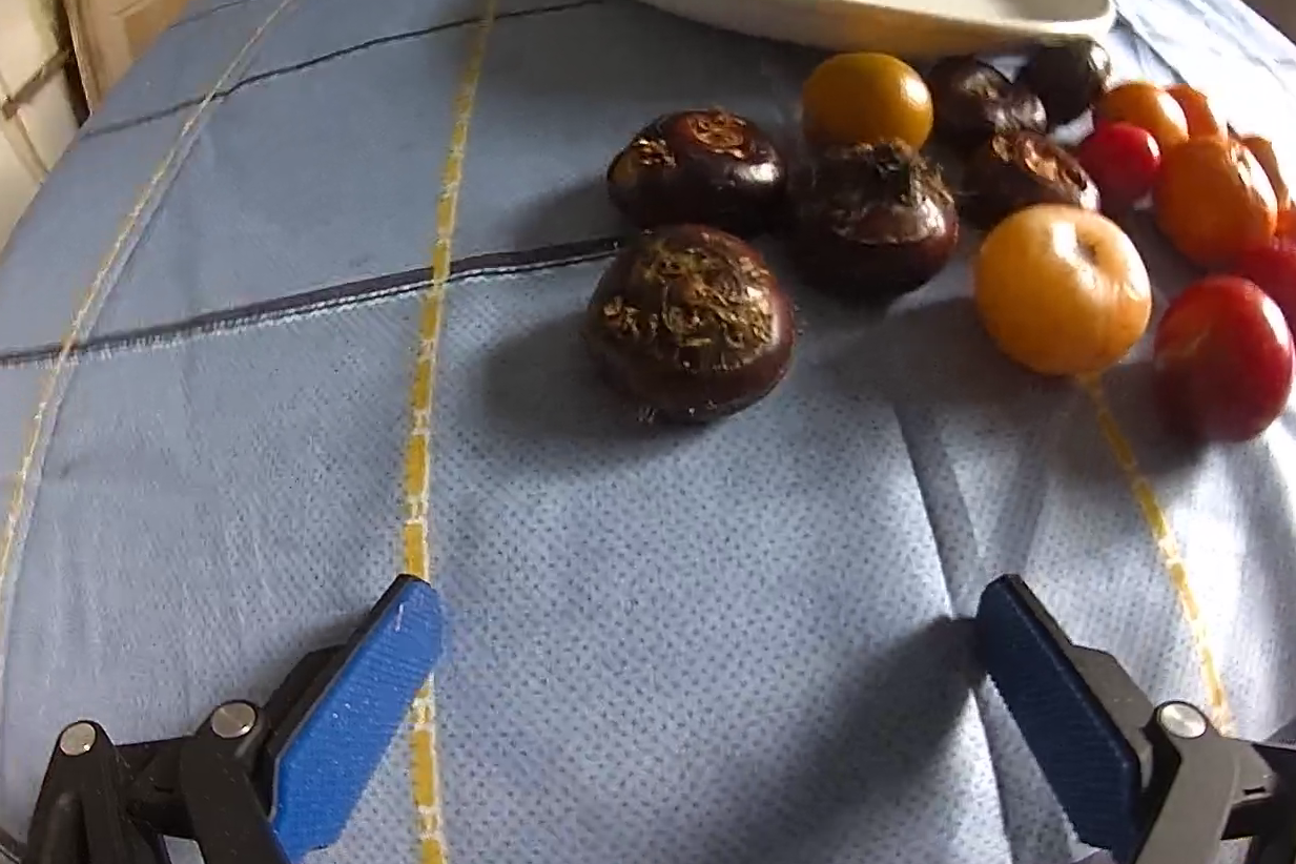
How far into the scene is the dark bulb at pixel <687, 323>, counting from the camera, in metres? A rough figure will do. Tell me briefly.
Measured from the camera, the dark bulb at pixel <687, 323> is 0.12 m away.

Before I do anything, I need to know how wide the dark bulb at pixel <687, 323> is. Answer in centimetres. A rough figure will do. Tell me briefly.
The real-world width of the dark bulb at pixel <687, 323> is close to 4 cm.

